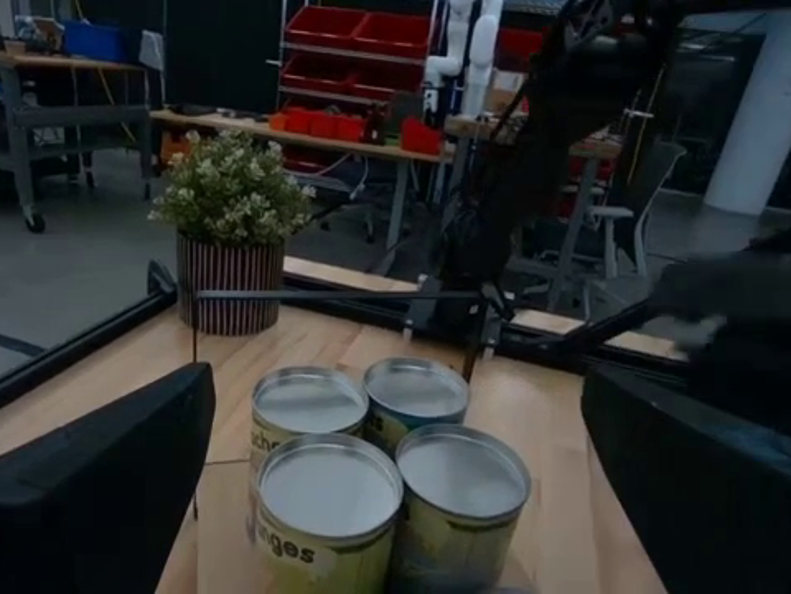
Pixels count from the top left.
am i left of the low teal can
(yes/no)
Yes
